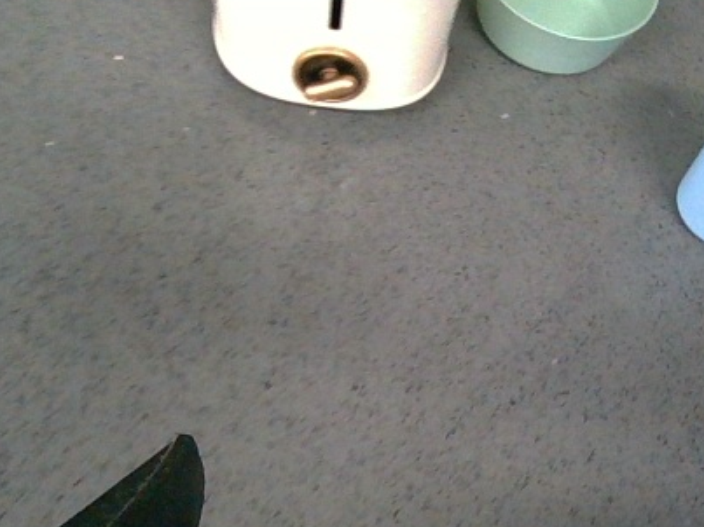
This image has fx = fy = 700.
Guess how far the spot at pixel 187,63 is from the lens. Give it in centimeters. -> 42.9 centimeters
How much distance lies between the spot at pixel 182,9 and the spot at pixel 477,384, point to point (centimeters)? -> 29.1 centimeters
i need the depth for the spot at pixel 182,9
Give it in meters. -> 0.448 meters
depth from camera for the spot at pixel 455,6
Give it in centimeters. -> 37.0 centimeters
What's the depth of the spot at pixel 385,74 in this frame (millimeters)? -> 380 millimeters
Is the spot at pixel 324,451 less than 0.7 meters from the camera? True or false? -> True
